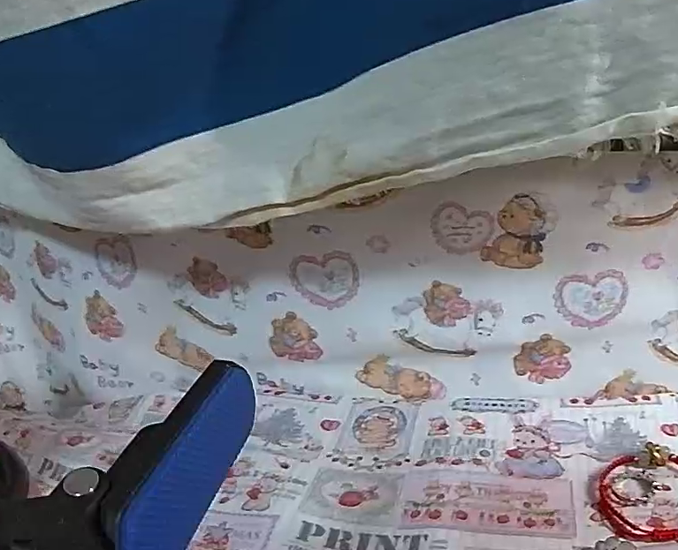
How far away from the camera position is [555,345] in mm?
254

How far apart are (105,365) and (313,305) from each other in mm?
162

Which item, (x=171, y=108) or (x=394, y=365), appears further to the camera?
(x=394, y=365)

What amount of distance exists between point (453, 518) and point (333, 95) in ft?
0.563

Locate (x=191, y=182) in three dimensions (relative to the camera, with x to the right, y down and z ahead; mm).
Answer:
(-64, -37, 224)

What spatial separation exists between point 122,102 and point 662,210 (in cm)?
23.8

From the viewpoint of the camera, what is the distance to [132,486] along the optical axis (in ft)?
0.251

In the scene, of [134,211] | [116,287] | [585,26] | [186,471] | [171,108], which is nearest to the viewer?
[186,471]

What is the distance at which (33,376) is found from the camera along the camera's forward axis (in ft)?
1.289

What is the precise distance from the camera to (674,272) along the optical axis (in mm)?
222

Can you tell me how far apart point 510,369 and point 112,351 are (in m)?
0.244

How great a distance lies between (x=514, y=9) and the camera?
137 millimetres

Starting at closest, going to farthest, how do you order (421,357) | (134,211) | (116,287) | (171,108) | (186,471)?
(186,471), (171,108), (134,211), (421,357), (116,287)

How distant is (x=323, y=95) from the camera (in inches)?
7.53

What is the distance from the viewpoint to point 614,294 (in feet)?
0.769

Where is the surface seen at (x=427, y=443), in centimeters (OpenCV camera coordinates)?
(3.9, 8.2, 25.1)

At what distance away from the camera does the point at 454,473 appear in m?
0.228

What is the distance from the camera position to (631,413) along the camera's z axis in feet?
0.786

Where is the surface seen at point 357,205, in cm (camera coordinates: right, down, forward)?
(0.8, -3.2, 25.0)

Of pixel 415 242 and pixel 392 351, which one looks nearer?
pixel 415 242

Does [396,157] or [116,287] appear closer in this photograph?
[396,157]

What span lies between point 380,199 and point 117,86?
0.127m
